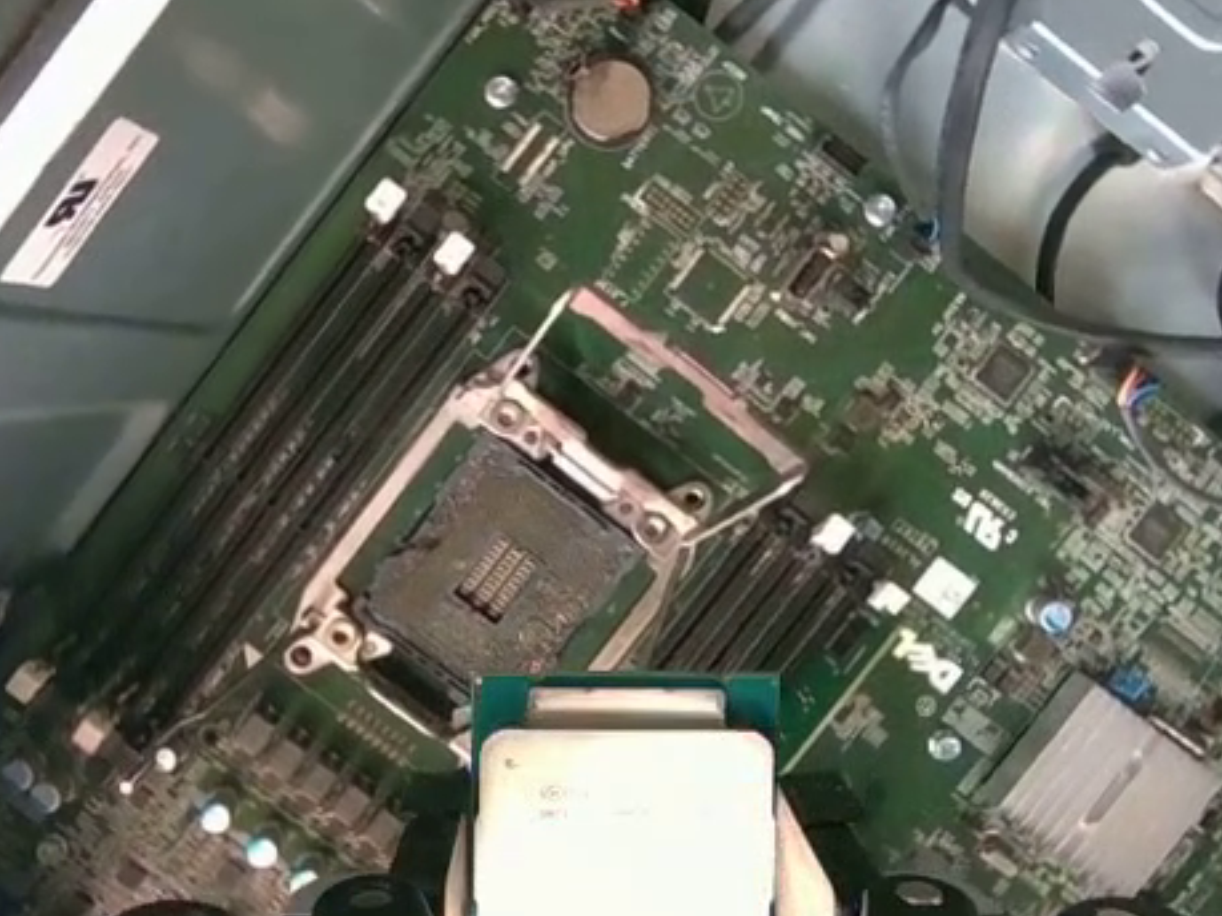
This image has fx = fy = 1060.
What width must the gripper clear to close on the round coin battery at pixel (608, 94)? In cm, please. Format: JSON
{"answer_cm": 2.0}
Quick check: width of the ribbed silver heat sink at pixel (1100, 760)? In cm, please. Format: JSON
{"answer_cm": 4.8}
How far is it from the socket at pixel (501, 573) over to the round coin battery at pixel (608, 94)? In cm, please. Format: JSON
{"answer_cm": 12.5}
